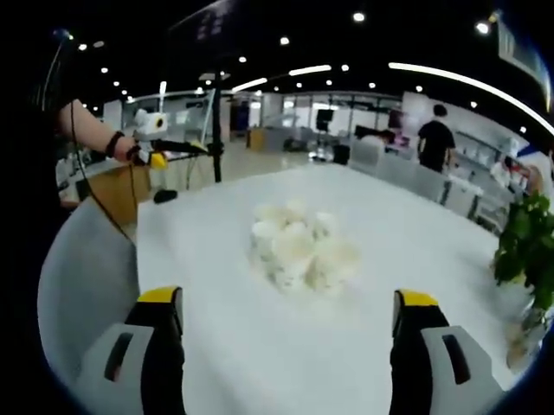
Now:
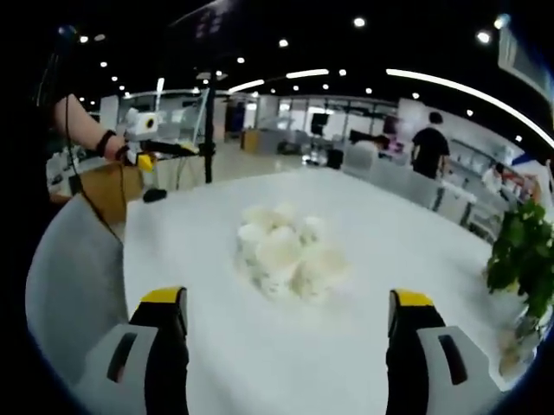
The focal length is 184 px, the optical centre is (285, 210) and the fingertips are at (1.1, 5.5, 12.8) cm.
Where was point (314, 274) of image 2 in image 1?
[328, 267]
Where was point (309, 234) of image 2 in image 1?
[320, 229]
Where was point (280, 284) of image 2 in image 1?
[295, 277]
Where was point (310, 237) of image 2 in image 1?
[321, 232]
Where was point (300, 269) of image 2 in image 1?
[314, 262]
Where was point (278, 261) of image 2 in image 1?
[292, 255]
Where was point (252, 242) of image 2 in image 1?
[267, 238]
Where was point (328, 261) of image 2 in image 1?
[340, 255]
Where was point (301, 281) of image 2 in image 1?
[315, 274]
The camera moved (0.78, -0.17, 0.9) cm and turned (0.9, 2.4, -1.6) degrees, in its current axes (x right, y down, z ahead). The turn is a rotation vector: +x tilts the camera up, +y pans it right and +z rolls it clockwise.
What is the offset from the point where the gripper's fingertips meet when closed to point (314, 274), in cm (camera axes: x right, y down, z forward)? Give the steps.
In image 1: (328, 267)
Lens distortion: small
Without the rotation = (328, 267) rotated by (-0.9, -2.4, 1.6) degrees = (319, 271)
Disparity in x = 319 - 314 = 5 px, too small to triangulate
Depth ≈ 24.3 cm
Right of the camera ≈ 4.0 cm
Down from the camera ≈ 8.9 cm
Offset = (right, down, depth) - fingertips = (4.0, 8.9, 24.3) - (1.1, 5.5, 12.8) = (2.9, 3.4, 11.5) cm
Between the fingers? no
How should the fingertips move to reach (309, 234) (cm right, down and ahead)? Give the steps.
In image 1: (320, 229)
Lens distortion: small
Without the rotation = (320, 229) rotated by (-0.9, -2.4, 1.6) degrees = (312, 233)
Disparity in x = 312 - 309 = 3 px, too small to triangulate
Depth ≈ 34.2 cm
Right of the camera ≈ 4.4 cm
Down from the camera ≈ 4.6 cm
Offset = (right, down, depth) - fingertips = (4.4, 4.6, 34.2) - (1.1, 5.5, 12.8) = (3.3, -0.9, 21.4) cm
Between the fingers? no
